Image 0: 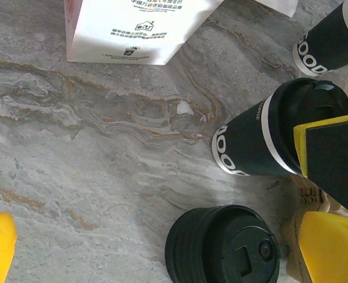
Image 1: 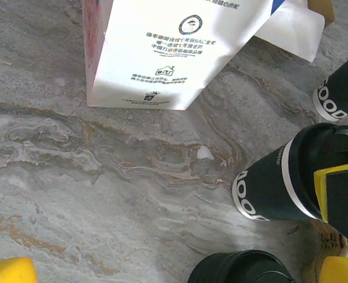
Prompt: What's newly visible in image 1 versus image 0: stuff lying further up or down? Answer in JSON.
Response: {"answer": "up"}

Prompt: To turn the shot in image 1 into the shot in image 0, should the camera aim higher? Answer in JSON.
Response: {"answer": "no"}

